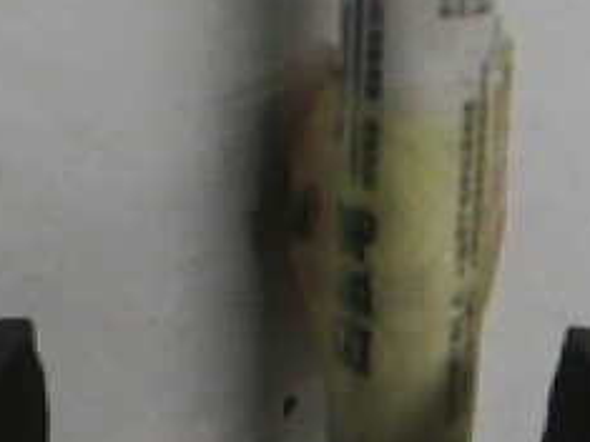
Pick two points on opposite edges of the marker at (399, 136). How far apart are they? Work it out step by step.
Real size ≈ 1.8 cm
Opposite edges: (341, 134), (507, 140)
Size in the image = sqrt((507 - 341)^2 + (140 - 134)^2) = 166 px
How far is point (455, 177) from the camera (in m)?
0.120
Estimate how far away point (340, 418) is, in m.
0.130
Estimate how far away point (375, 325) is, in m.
0.124
